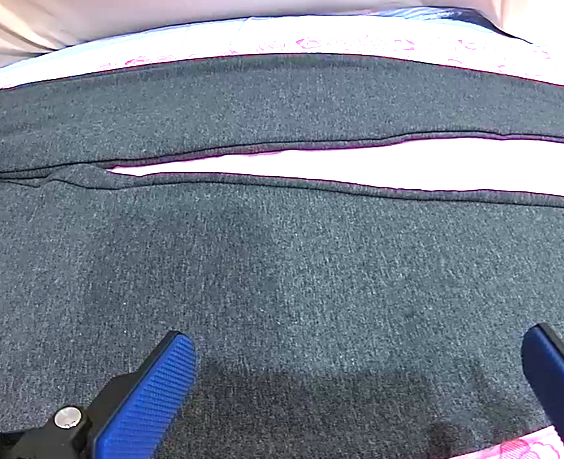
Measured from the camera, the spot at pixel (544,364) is 86 millimeters away.
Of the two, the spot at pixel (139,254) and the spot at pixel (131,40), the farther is the spot at pixel (131,40).
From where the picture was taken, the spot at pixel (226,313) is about 171 millimeters away.
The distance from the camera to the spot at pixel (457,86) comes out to 321 millimeters.
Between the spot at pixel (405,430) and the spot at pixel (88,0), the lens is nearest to the spot at pixel (405,430).
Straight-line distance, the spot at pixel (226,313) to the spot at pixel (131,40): 439 millimeters.
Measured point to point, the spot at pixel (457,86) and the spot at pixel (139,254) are 298 millimeters apart.
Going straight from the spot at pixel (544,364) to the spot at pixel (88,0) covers 566 millimeters.
